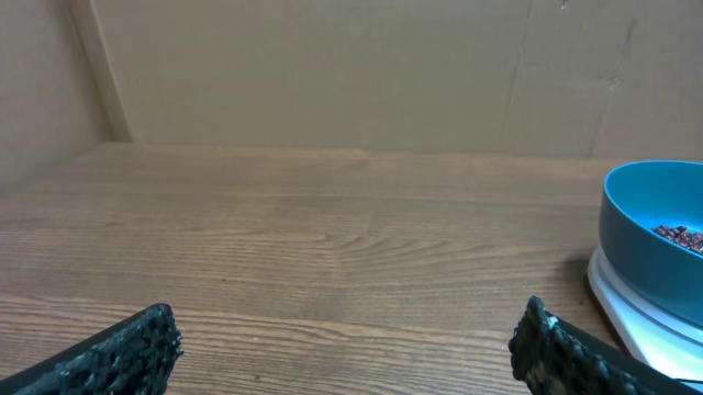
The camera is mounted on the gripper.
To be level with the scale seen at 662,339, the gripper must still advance 11.6 centimetres.
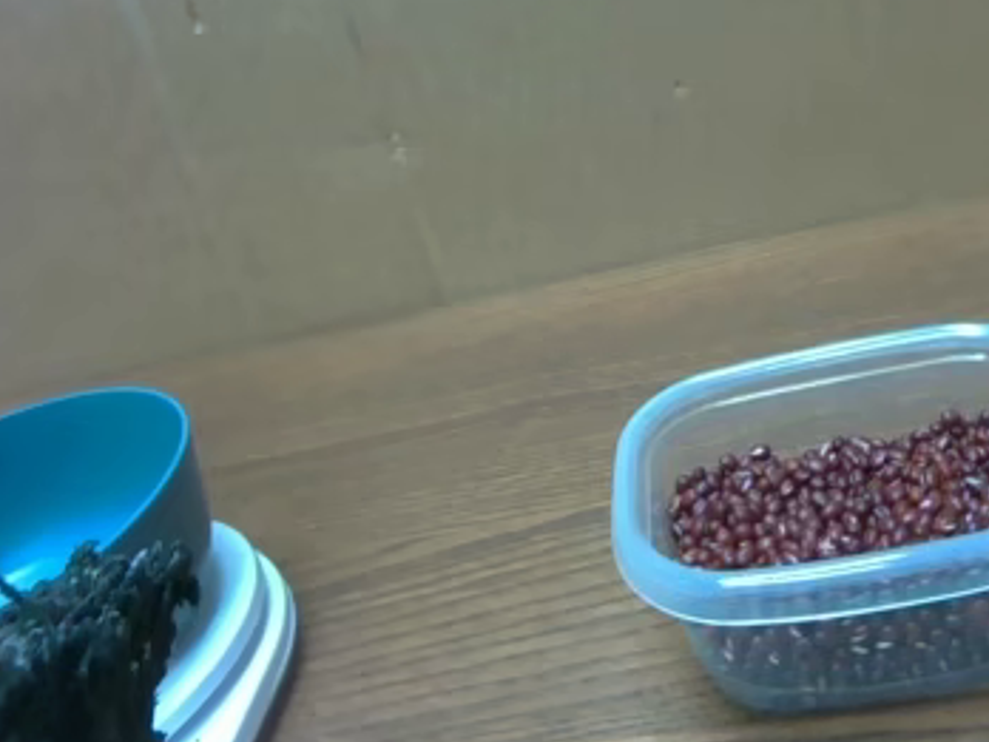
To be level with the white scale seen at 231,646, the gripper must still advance 17.2 centimetres.
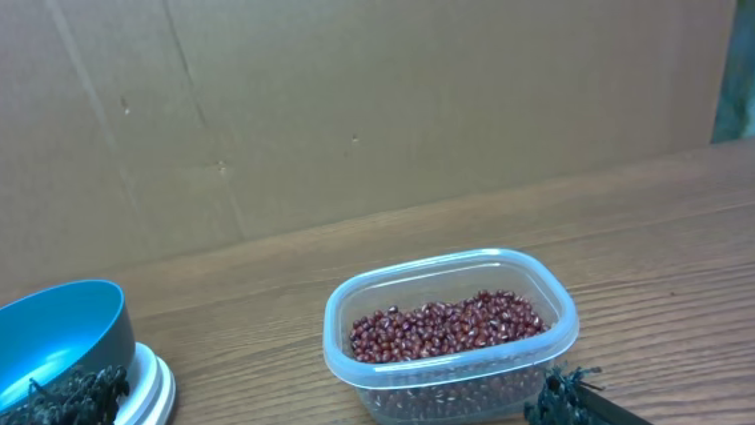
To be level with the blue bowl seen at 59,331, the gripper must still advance 25.2 centimetres.
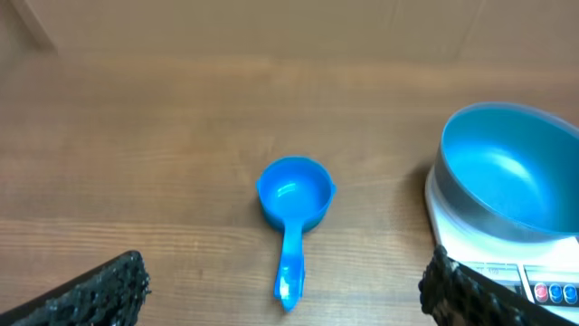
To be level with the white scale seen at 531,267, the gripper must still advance 16.4 centimetres.
